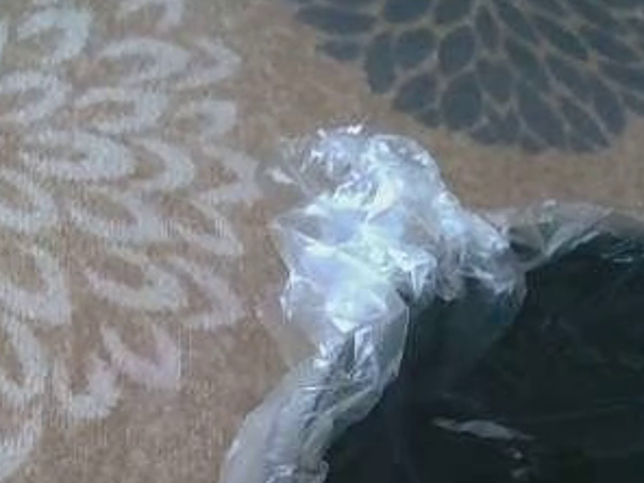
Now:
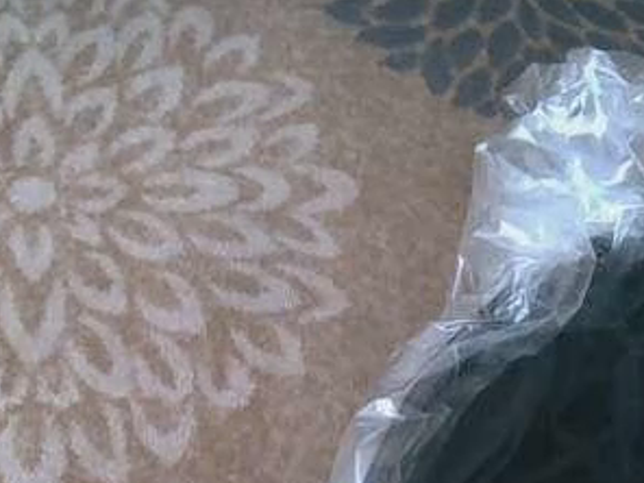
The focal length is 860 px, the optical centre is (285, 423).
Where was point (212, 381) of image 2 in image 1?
[68, 383]
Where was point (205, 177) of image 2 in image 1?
[98, 142]
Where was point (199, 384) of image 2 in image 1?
[52, 384]
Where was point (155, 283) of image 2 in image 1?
[18, 258]
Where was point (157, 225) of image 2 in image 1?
[32, 189]
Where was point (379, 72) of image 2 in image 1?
[316, 58]
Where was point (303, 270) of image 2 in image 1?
[196, 267]
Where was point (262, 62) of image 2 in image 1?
[185, 22]
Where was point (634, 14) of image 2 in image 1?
[597, 44]
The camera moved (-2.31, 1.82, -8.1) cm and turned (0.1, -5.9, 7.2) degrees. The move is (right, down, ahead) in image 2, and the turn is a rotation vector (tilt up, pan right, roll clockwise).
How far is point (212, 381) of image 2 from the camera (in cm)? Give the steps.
In image 1: (68, 383)
Lens distortion: small
Corrected for the turn = (68, 383) rotated by (-0.1, 5.9, -7.2) degrees = (157, 407)
Disparity in x = 157 - 212 = -55 px
Pixels from centre = 157 - 285 = -128 px
Depth = (focal length * move right - pixels from centre * move ahead) / disparity = (860 * (-2.31) - (-128) * (-8.1)) / (-55) = (-1986.6 - 1036.8) / (-55) = -3023.4 / (-55) = 55.0 cm
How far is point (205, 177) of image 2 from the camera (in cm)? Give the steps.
In image 1: (98, 142)
Lens distortion: small
Corrected for the turn = (98, 142) rotated by (-0.1, 5.9, -7.2) degrees = (156, 169)
Disparity in x = 156 - 205 = -49 px
Pixels from centre = 156 - 285 = -129 px
Depth = (focal length * move right - pixels from centre * move ahead) / disparity = (860 * (-2.31) - (-129) * (-8.1)) / (-49) = (-1986.6 - 1044.9) / (-49) = -3031.5 / (-49) = 61.9 cm
